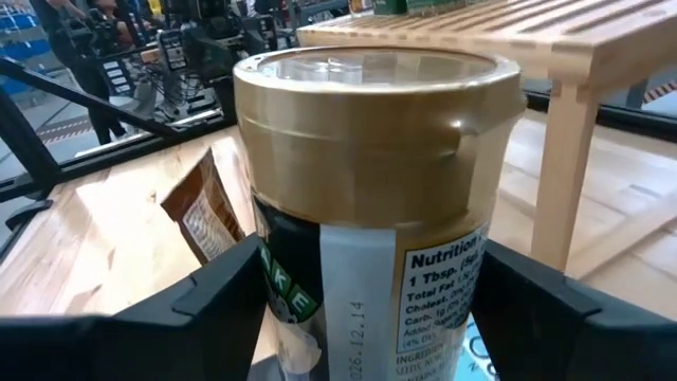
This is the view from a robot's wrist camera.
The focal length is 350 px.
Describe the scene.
A black gripper holds a jar with a gold-coloured lid and a nutrition label above a light wooden surface. A brown packet and a slatted wooden stand are nearby. Behind them is a workshop-like area with black equipment and people.
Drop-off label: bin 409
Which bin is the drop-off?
Bin 409
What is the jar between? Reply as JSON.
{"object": "jar", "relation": "between", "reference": "black gripper fingers"}
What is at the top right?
It is a light wooden stand with a slatted top.
